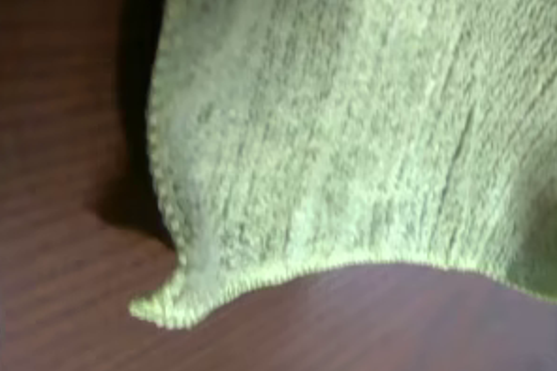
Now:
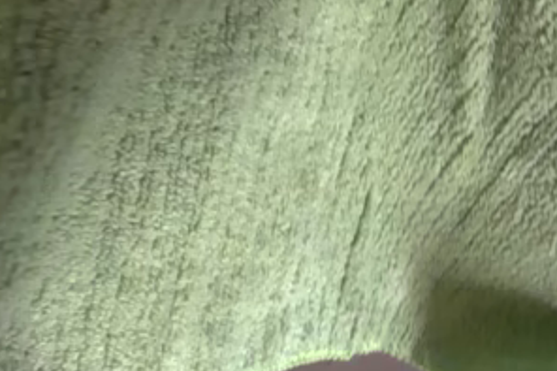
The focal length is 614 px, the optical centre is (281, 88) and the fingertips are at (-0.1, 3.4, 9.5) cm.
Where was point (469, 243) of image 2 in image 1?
out of view
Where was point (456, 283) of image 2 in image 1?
[551, 202]
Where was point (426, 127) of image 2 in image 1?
[529, 46]
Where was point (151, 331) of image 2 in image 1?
[285, 182]
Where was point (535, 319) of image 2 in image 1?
out of view
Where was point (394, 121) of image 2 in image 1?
[499, 41]
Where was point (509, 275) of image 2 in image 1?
out of view
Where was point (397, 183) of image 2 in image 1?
[499, 103]
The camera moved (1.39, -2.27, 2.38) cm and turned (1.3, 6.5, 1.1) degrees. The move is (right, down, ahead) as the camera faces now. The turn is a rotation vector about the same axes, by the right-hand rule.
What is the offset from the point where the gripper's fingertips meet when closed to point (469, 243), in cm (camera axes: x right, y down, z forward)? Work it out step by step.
Match in image 1: out of view, so can't triangulate
Estimated depth ≈ 20.0 cm
Right of the camera = (x − centre x) × depth / focal length = (469 − 281) × 20.0 / 614 = 6.1 cm
Down from the camera = (y − centre y) × depth / focal length = (243 − 88) × 20.0 / 614 = 5.0 cm
Offset = (right, down, depth) − fingertips = (6.1, 5.0, 20.0) − (-0.1, 3.4, 9.5) = (6.2, 1.6, 10.5) cm
Is that point where the fingertips would close? no
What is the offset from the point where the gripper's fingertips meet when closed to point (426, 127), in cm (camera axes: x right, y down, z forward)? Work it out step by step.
Match in image 1: (529, 46)
Lens distortion: small
Corrected for the turn = (529, 46) rotated by (-1.3, -6.5, -1.1) degrees = (450, 57)
Parallax in y = 57 − 127 = -70 px
Pixels from centre = 57 − 88 = -31 px
Depth = (focal length × move down − pixels from centre × move ahead) / parallax = (614 × (-2.27) − (-31) × 2.38) / (-70) = (-1393.78 − (-73.78)) / (-70) = -1320 / (-70) = 18.9 cm
Right of the camera = (x − centre x) × depth / focal length = (426 − 281) × 18.9 / 614 = 4.5 cm
Down from the camera = (y − centre y) × depth / focal length = (127 − 88) × 18.9 / 614 = 1.2 cm
Offset = (right, down, depth) − fingertips = (4.5, 1.2, 18.9) − (-0.1, 3.4, 9.5) = (4.6, -2.2, 9.4) cm
Is that point where the fingertips would close? no
